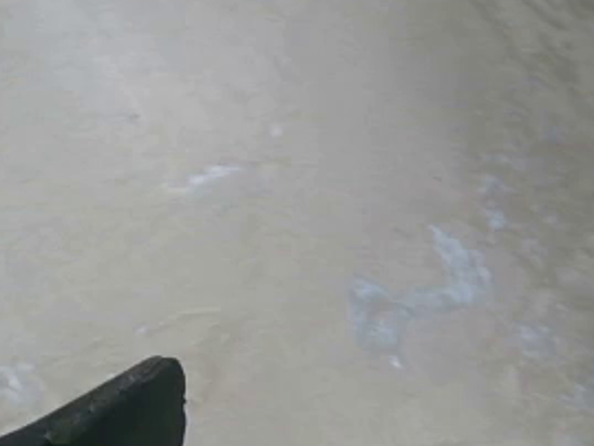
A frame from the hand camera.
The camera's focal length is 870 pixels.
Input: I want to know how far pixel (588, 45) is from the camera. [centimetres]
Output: around 33.8 cm
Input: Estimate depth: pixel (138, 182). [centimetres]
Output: around 34.3 cm
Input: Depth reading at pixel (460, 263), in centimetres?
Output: around 32.8 cm
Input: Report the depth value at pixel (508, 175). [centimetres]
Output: around 33.2 cm
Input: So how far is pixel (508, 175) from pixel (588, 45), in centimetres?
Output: around 6.3 cm
